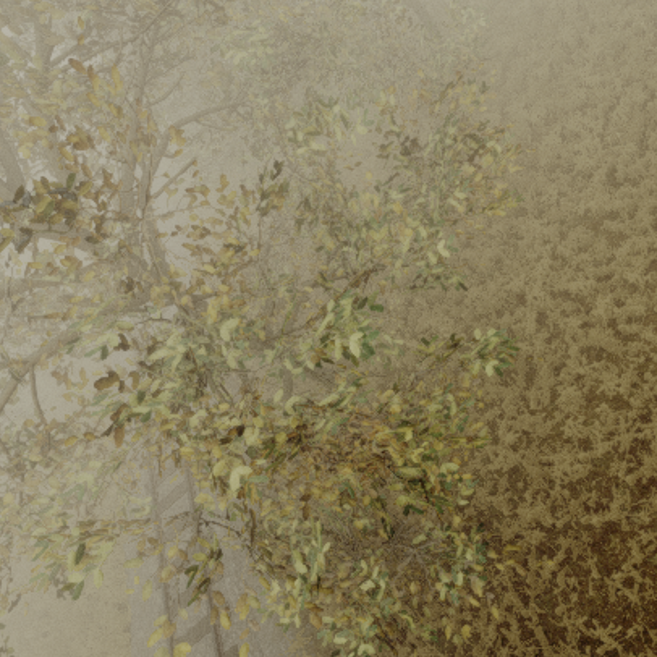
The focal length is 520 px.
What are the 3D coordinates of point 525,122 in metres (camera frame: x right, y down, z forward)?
(5.89, -6.13, 14.77)

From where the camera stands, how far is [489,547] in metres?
10.5

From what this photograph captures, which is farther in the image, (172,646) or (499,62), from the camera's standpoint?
(499,62)

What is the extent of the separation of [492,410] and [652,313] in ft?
13.2

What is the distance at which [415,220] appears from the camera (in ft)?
26.4

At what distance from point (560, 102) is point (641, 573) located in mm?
11926

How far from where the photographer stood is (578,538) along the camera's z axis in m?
9.75

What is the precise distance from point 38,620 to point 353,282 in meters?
19.5

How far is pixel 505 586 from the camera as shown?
10241 mm

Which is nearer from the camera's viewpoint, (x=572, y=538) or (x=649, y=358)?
(x=572, y=538)

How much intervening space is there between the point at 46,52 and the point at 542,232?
10.8 metres

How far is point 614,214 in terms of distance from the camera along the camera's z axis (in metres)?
12.0

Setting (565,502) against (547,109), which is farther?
(547,109)

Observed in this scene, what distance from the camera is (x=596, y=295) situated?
11.4 meters

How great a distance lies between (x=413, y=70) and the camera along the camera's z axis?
1478 centimetres

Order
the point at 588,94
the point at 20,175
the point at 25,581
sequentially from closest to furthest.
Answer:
1. the point at 20,175
2. the point at 588,94
3. the point at 25,581

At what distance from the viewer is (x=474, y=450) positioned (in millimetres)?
11574

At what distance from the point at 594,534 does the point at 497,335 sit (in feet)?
17.9

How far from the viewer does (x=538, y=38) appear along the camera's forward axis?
15.4 m

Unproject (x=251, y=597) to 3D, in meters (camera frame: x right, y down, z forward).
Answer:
(-0.75, 2.75, 5.45)

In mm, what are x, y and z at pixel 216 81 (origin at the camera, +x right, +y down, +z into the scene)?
(-2289, -5189, 10969)

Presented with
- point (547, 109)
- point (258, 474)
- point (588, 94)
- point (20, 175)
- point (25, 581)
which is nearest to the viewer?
point (258, 474)

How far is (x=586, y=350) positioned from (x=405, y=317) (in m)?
5.15
